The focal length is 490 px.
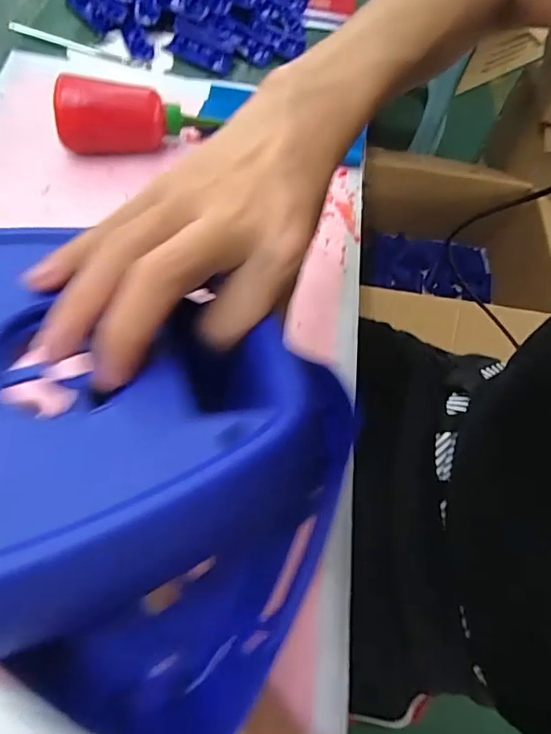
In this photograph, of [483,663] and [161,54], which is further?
[161,54]

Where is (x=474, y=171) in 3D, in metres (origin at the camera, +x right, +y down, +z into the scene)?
(0.473, -0.475, 1.194)

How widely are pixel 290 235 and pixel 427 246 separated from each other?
125.1 cm

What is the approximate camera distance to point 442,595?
49.9 cm

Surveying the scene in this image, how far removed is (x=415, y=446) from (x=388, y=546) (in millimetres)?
115

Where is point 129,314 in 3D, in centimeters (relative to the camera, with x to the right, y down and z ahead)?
(-5.1, -1.8, 16.5)

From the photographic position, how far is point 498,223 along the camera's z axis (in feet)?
4.36

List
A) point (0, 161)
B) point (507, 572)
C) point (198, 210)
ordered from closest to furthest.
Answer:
point (198, 210) → point (0, 161) → point (507, 572)

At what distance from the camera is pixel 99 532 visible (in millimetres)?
139

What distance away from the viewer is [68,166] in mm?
448

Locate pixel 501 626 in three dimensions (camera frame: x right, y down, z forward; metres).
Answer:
(0.203, 0.236, 0.473)

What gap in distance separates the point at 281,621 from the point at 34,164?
1.481ft

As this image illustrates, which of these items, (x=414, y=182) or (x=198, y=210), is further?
(x=414, y=182)

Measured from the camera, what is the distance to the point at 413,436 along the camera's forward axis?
0.58m

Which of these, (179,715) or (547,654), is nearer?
(179,715)

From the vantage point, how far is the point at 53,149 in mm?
451

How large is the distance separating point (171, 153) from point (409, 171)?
83.3cm

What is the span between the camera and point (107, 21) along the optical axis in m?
0.54

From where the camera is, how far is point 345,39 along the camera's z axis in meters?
0.25

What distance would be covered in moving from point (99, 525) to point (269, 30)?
61.7cm

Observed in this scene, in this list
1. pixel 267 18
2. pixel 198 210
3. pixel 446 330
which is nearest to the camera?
pixel 198 210

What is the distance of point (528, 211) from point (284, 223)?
1.31 meters

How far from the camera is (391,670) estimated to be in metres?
0.46
